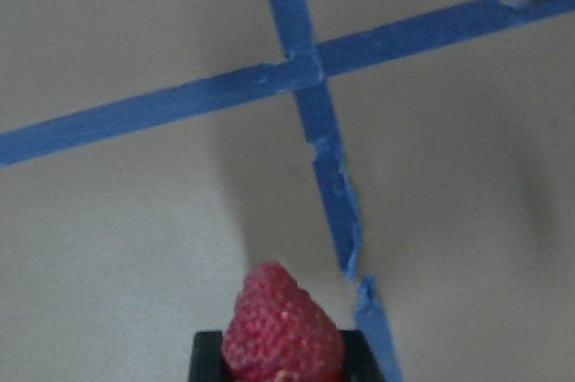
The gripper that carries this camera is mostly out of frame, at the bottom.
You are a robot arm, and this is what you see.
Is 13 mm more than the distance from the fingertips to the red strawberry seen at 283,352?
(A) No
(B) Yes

(A) No

